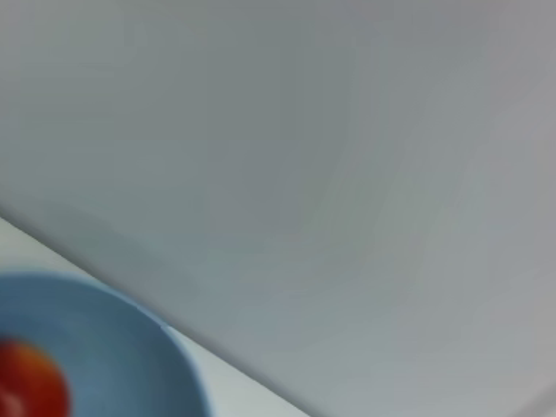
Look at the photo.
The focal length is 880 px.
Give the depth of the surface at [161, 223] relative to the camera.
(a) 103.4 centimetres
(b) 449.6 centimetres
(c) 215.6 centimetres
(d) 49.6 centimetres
d
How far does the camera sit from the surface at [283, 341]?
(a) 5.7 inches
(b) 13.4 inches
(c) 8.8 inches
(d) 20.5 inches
d
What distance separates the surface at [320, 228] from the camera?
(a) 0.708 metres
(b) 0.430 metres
b
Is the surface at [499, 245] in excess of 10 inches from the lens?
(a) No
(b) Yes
b
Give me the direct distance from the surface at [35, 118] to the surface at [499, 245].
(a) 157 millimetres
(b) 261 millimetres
b
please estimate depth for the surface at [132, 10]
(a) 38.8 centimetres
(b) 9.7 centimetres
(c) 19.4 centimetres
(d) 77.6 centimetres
a
